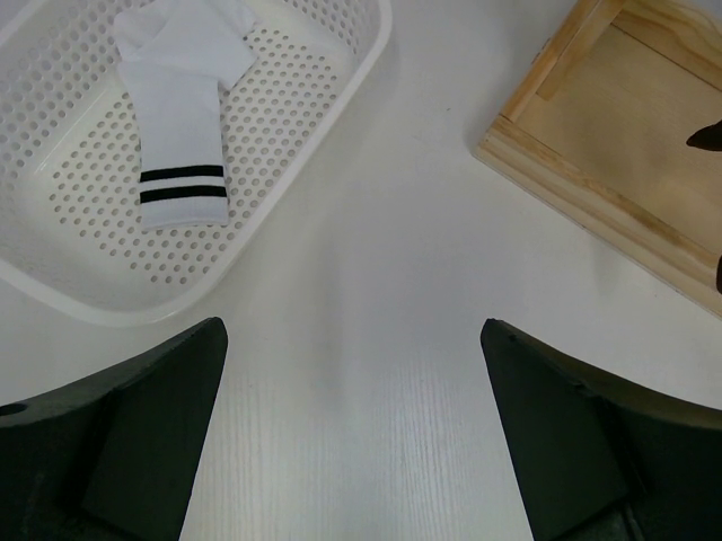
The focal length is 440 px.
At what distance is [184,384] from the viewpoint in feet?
0.37

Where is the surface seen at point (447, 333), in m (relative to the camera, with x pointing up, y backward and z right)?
(-0.051, -0.382, 0.073)

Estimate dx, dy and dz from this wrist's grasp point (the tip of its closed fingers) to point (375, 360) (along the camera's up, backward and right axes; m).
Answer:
(-0.053, -0.223, 0.012)

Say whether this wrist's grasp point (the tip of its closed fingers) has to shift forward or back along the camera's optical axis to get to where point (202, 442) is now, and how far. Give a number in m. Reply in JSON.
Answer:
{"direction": "back", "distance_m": 0.022}

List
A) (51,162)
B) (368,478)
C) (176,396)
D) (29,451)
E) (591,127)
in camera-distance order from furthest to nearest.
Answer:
1. (591,127)
2. (51,162)
3. (368,478)
4. (176,396)
5. (29,451)

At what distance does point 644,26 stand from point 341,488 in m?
0.53

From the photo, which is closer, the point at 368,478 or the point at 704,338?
the point at 368,478

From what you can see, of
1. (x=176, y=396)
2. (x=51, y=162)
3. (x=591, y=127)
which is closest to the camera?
(x=176, y=396)

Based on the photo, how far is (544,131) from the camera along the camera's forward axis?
429 millimetres

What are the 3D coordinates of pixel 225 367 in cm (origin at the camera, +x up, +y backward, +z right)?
(-7.7, -36.2, -11.4)

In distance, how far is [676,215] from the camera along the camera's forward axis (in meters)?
0.42

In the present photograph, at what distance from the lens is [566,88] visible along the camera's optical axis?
0.44 meters

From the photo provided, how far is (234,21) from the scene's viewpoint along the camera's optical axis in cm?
42.0

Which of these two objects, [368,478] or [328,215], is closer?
[368,478]

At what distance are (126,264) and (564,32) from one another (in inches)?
17.14

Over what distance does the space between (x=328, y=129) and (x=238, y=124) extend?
127 mm

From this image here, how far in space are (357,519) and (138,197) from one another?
0.33 m

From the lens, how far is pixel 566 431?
91mm

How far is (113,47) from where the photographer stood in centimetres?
39.5

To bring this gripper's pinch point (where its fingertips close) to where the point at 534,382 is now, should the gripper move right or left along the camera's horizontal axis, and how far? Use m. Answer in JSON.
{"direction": "right", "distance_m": 0.044}

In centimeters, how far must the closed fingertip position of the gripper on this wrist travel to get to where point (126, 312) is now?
20.1

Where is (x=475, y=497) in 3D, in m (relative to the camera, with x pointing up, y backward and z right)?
(-0.181, -0.353, 0.091)

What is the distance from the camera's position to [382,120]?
1.394 ft

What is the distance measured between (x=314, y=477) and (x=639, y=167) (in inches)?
16.44

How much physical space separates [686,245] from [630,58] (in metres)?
0.23

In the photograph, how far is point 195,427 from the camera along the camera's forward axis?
0.395ft
